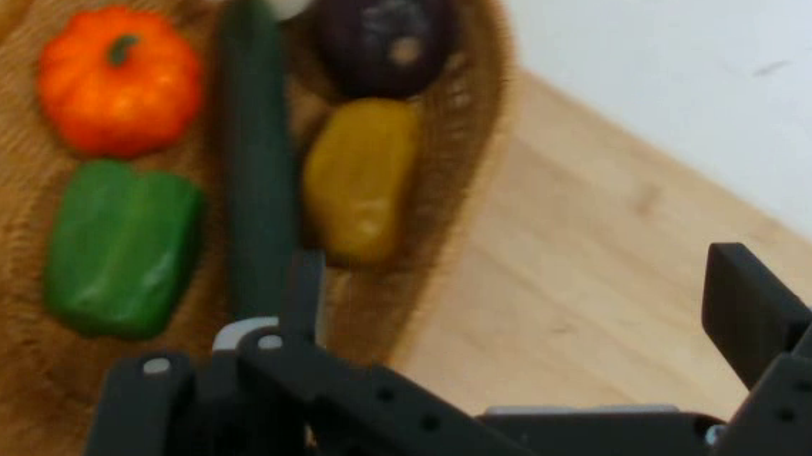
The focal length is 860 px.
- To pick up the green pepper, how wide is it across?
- 69 mm
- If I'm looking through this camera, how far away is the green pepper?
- 393 mm
